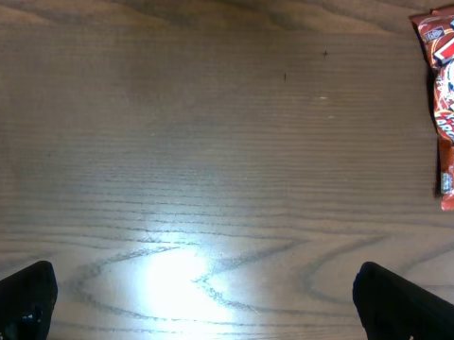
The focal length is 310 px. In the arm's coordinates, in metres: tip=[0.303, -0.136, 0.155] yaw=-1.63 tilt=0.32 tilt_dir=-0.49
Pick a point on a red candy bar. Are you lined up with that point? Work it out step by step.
Red candy bar: pixel (448, 28)
Going straight down, the gripper lands at: (176, 177)
Error right in the image: about 0.215 m
Error up in the image: about 0.123 m
Image right, in the arm's axes = (cos(yaw), sin(yaw)) = (cos(-1.63), sin(-1.63)) = (-0.059, -0.998)
Image up, in the arm's axes = (-sin(yaw), cos(yaw)) = (0.998, -0.059)
Move = error right * image right + error up * image up = 0.215 * (-0.059, -0.998) + 0.123 * (0.998, -0.059) = (0.110, -0.222) m
New position = tip + move = (0.303, -0.136) + (0.110, -0.222) = (0.413, -0.358) m
Length of the move = sqrt(0.110^2 + (-0.222)^2) = 0.248 m
Lined up (within 0.02 m)? 0.248 >= 0.02, so no
